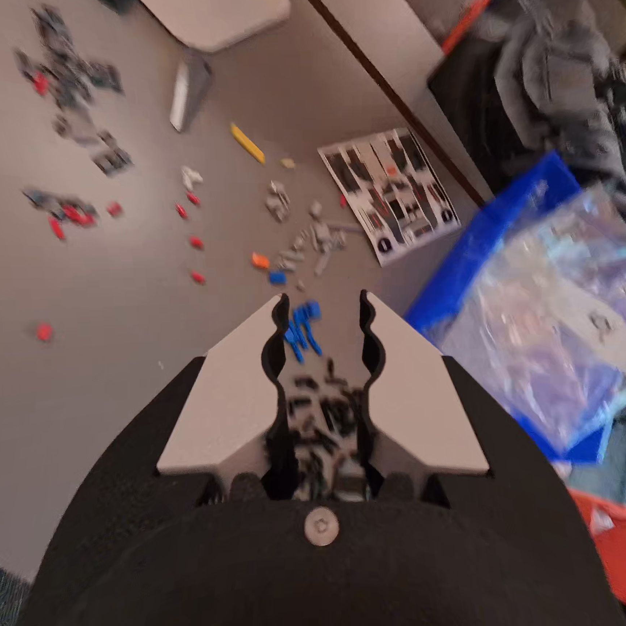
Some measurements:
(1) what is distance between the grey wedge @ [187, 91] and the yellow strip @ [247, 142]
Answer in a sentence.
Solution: The distance is about 6.6 centimeters.
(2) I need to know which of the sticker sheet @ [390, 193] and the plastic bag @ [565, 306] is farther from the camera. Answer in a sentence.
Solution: That would be the sticker sheet.
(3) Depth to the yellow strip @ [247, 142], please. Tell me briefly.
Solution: About 30.6 centimeters.
